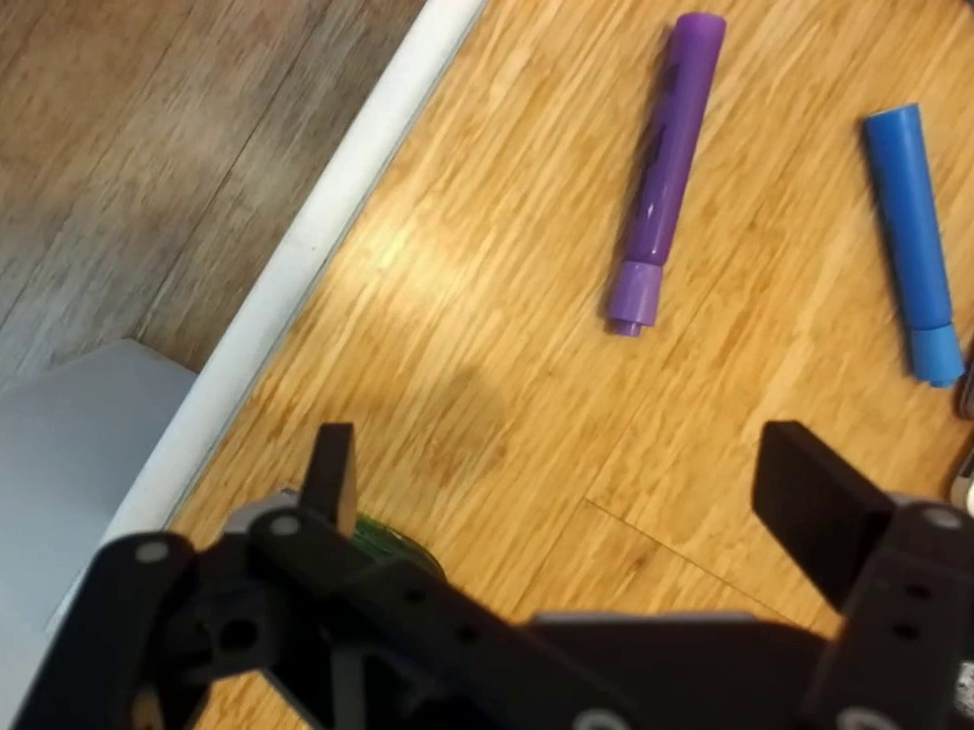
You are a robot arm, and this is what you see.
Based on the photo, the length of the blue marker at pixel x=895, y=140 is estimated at 0.120 m.
